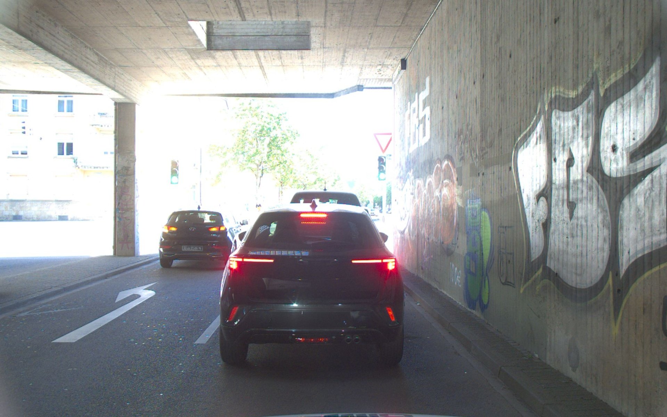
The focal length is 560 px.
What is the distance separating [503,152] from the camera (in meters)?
6.64

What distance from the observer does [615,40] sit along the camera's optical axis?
4215 mm

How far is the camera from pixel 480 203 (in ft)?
24.7

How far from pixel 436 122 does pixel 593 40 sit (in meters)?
5.84

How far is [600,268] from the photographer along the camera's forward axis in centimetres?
439

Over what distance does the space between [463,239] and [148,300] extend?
16.5ft

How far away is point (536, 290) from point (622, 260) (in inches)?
63.8

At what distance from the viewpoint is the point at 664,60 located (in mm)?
3607

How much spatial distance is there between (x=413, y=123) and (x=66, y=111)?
42682 millimetres

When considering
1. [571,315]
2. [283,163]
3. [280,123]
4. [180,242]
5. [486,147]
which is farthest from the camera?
[283,163]

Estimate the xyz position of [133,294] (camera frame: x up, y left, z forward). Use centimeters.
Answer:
(-145, 351, 959)

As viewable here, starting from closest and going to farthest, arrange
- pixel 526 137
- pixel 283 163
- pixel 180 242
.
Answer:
pixel 526 137 → pixel 180 242 → pixel 283 163

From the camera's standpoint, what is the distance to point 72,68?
451 inches

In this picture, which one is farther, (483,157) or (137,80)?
(137,80)

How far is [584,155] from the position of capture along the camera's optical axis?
15.3 feet

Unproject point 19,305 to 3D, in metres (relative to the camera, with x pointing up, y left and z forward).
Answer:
(-1.38, 4.61, 8.08)

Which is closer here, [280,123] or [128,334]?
[128,334]

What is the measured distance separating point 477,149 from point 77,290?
720 centimetres

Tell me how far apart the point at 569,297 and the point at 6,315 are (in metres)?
7.12

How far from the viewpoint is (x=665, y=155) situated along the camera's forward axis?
3.58 m

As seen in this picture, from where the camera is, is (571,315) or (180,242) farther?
(180,242)

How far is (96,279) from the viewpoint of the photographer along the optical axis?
1104 cm

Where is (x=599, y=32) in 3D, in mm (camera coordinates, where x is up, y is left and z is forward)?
(1305, -2068, 4462)
